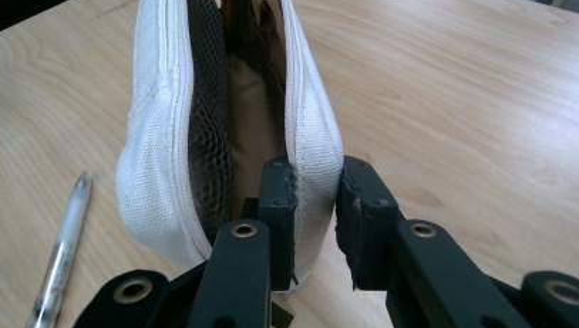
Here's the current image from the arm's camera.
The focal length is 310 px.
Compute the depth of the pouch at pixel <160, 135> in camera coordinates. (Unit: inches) approx. 3.1 inches
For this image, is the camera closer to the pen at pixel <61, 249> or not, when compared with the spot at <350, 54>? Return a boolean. true
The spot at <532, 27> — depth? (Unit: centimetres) approx. 26.9 centimetres
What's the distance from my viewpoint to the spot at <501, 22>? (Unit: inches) approx. 10.9 inches
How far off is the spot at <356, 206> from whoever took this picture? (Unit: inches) approx. 3.1 inches
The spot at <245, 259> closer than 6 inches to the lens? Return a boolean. true
